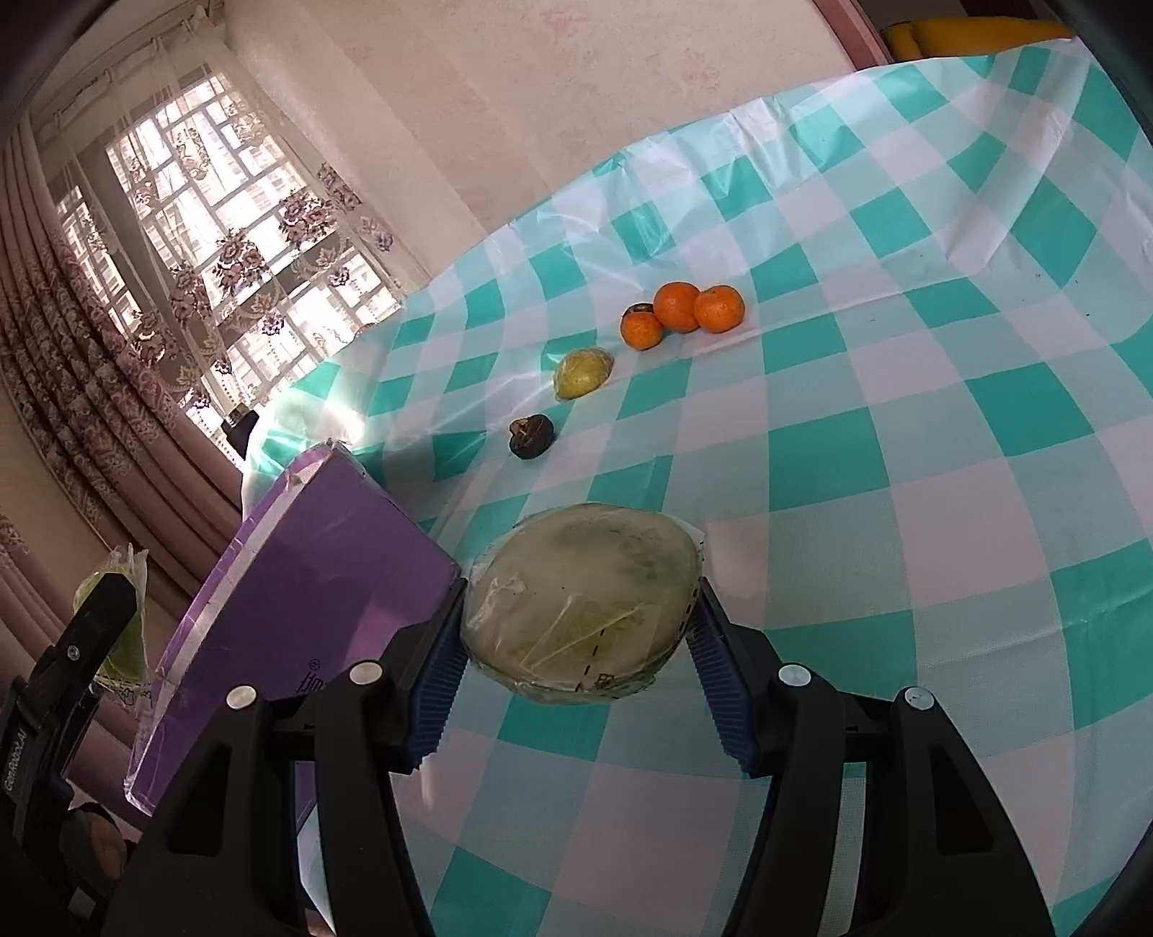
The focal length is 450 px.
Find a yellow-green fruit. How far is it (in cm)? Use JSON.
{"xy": [582, 373], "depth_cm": 38.1}
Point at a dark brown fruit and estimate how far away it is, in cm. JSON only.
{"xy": [532, 434], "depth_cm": 34.3}
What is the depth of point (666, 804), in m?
0.117
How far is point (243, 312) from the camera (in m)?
0.885
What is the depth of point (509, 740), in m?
0.172
